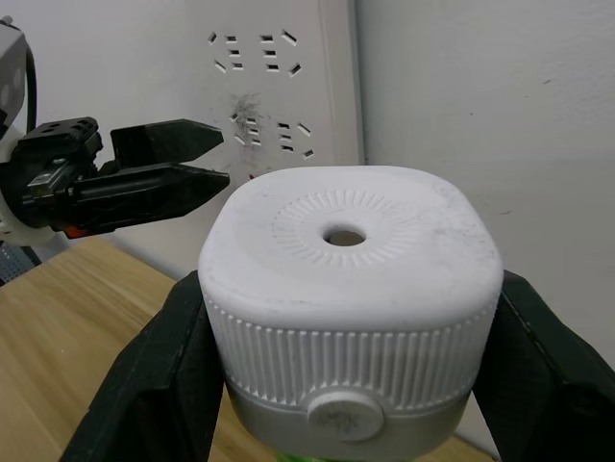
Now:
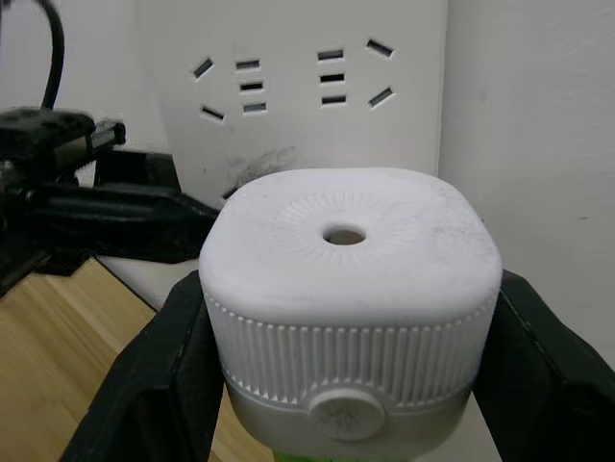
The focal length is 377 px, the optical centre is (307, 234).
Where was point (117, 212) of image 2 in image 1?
moved
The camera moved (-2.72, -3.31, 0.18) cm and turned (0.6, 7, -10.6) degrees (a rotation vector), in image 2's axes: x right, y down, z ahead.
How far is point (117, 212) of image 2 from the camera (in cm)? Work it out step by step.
In image 1: it moved, so can't triangulate
Estimated depth ≈ 11.6 cm
